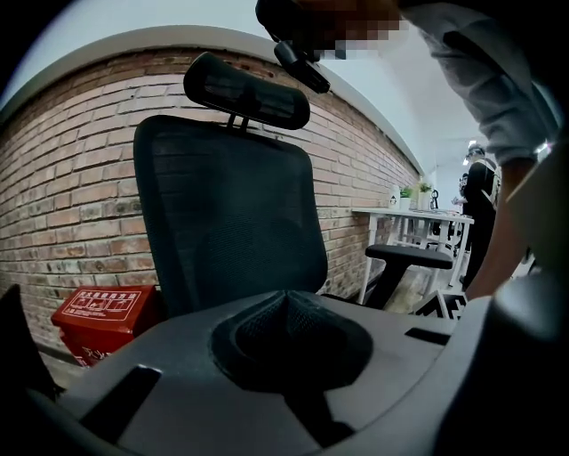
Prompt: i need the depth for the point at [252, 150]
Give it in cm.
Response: 34.7 cm

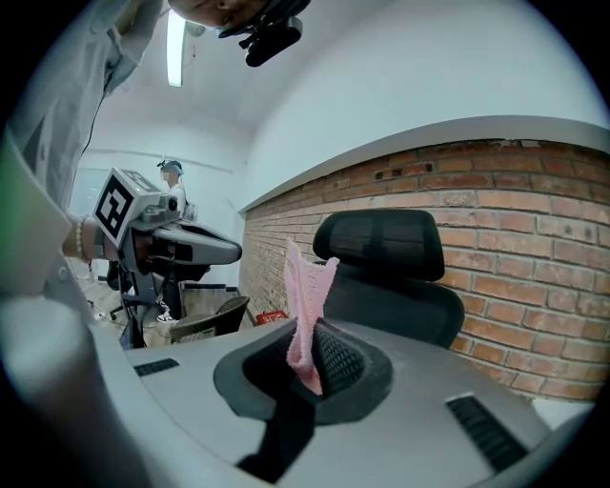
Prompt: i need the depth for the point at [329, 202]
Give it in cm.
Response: 83.3 cm

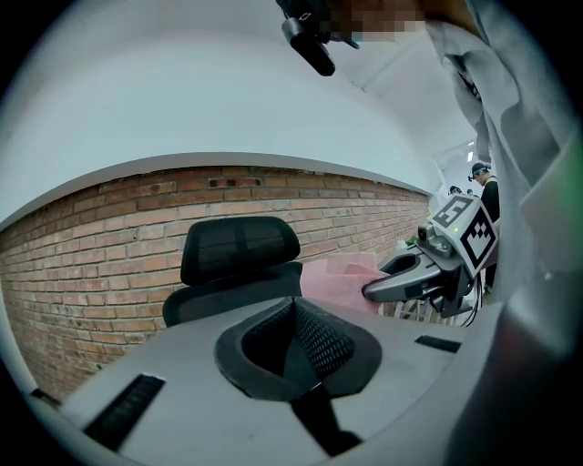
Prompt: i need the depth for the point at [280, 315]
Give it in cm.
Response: 8.6 cm

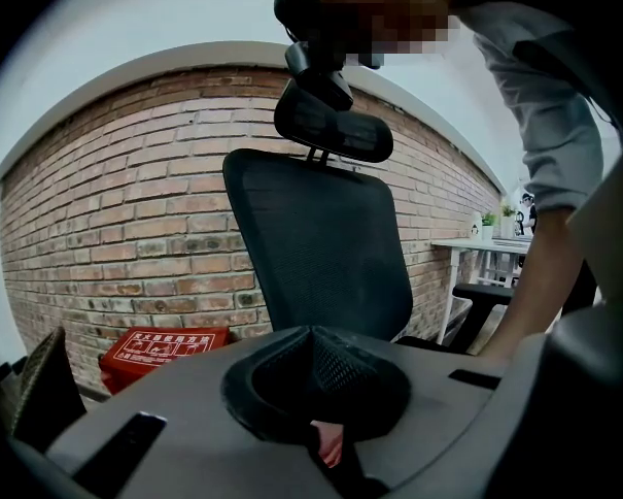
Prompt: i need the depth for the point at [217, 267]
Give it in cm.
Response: 40.1 cm

